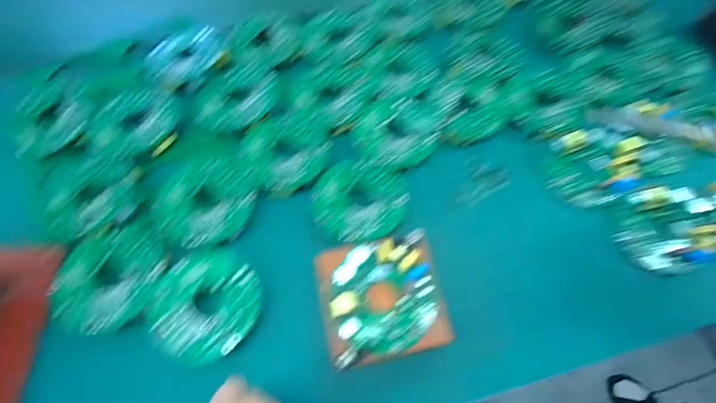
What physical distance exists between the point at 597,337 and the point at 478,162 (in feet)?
0.489

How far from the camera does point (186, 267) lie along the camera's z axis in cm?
23.4

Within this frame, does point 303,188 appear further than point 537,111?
No

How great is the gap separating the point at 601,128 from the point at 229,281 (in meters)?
0.308

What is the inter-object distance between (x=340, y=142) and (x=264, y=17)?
0.153 metres

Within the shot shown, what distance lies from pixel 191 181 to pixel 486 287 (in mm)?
229

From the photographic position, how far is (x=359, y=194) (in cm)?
26.3

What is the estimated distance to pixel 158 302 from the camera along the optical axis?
22.5 centimetres

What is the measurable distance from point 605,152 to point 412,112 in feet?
0.511

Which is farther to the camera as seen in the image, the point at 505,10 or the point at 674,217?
the point at 505,10

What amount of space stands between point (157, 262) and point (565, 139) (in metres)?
0.316

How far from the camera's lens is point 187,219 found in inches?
9.79

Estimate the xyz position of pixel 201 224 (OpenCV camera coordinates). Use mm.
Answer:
(-109, 16, 247)

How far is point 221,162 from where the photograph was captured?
0.269m

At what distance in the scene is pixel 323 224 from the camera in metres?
0.252

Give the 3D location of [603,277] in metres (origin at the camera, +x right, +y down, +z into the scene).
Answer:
(0.180, 0.056, 0.262)

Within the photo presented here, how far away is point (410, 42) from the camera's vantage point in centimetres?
32.5

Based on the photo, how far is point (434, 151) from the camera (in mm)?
282

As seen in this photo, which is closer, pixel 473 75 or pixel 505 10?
pixel 473 75

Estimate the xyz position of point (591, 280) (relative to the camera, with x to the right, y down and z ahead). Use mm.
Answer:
(171, 58, 261)

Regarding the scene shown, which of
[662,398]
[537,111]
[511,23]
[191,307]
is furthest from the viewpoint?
[662,398]

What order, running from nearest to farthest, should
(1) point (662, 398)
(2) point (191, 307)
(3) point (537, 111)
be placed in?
(2) point (191, 307), (3) point (537, 111), (1) point (662, 398)

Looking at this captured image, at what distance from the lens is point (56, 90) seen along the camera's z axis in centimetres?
28.6
